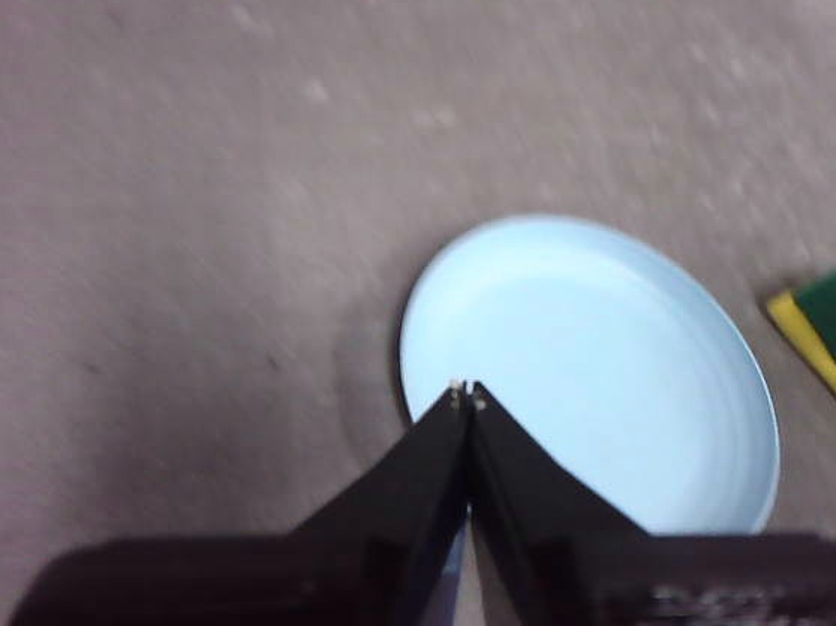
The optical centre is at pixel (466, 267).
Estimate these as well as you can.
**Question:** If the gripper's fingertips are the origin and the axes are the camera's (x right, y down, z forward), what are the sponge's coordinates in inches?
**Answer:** (8.9, 0.2, 11.4)

